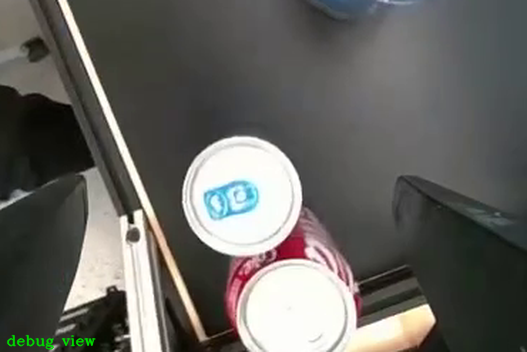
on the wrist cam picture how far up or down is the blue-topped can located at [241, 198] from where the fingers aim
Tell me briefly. That's 1.8 inches down, gripper frame.
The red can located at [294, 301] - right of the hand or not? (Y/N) Y
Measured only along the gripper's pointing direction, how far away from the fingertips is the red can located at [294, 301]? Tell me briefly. Around 2.7 inches forward.
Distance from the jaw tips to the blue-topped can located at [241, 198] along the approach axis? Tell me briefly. 3.0 inches ahead.
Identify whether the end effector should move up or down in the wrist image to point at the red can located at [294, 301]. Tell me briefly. Move the hand down.
